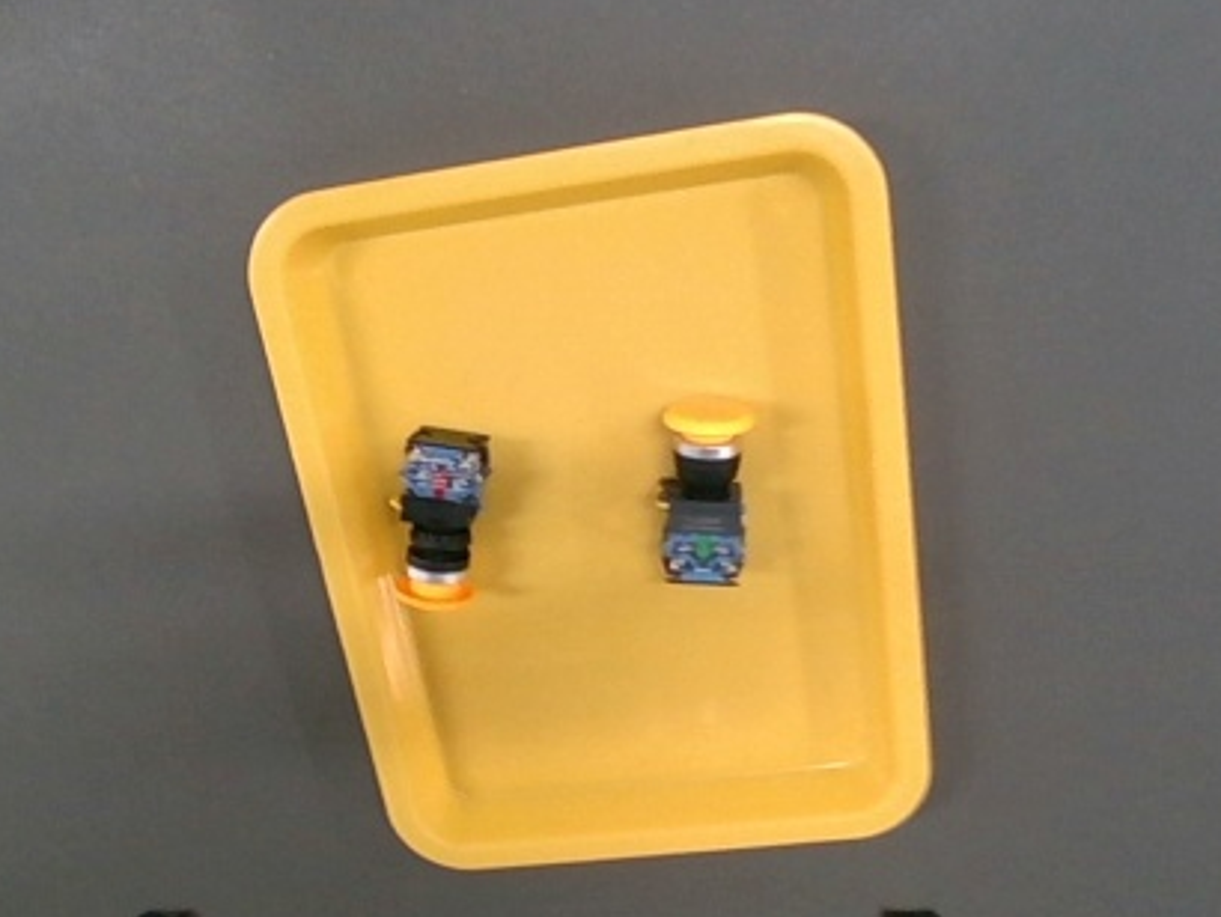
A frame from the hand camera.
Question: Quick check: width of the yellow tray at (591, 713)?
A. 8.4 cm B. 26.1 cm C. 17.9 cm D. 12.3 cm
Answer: B. 26.1 cm

